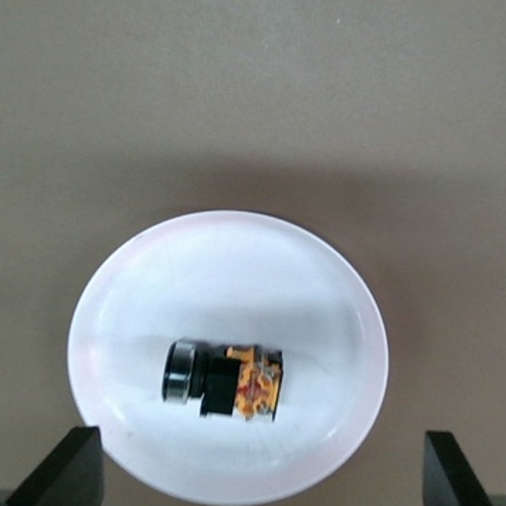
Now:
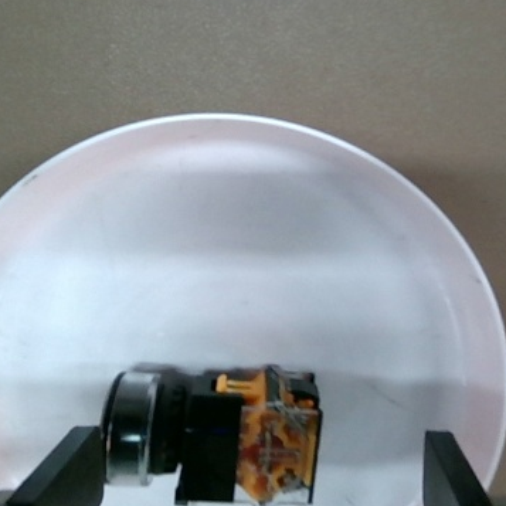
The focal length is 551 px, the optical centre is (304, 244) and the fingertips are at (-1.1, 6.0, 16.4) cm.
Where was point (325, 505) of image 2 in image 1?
[282, 427]
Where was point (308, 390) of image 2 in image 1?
[277, 359]
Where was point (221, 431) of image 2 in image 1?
[227, 377]
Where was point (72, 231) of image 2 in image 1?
[153, 262]
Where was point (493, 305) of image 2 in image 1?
[382, 327]
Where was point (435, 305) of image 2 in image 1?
[352, 317]
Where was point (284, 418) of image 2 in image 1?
[262, 373]
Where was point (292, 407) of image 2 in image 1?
[267, 367]
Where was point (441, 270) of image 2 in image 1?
[356, 298]
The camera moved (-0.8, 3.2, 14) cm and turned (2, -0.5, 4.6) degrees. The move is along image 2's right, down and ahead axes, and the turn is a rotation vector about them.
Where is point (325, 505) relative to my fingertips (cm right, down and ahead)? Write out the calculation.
Match in image 1: (282, 427)
Lens distortion: small
Without the rotation = (282, 427) rotated by (-2, 0.5, -4.6) degrees = (302, 450)
Disparity in y = 450 - 505 = -55 px
Pixels from centre = 450 - 244 = 206 px
Depth = (focal length · move down - pixels from centre · move ahead) / disparity = (551 · 3.2 - 206 · 14) / (-55) = (1763.2 - 2884) / (-55) = -1120.8 / (-55) = 20.4 cm
Right of the camera = (x - centre x) · depth / focal length = (325 - 304) · 20.4 / 551 = 0.8 cm
Down from the camera = (y - centre y) · depth / focal length = (505 - 244) · 20.4 / 551 = 9.7 cm
Offset = (right, down, depth) - fingertips = (0.8, 9.7, 20.4) - (-1.1, 6.0, 16.4) = (1.9, 3.7, 4.0) cm
Between the fingers? no
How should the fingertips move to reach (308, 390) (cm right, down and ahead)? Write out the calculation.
Match in image 1: (277, 359)
Lens distortion: small, but there's too little parallax to triangulate reliably
Depth ≈ 17.5 cm
Right of the camera = (x - centre x) · depth / focal length = (308 - 304) · 17.5 / 551 = 0.1 cm
Down from the camera = (y - centre y) · depth / focal length = (390 - 244) · 17.5 / 551 = 4.6 cm
Offset = (right, down, depth) - fingertips = (0.1, 4.6, 17.5) - (-1.1, 6.0, 16.4) = (1.2, -1.4, 1.1) cm
Between the fingers? maybe
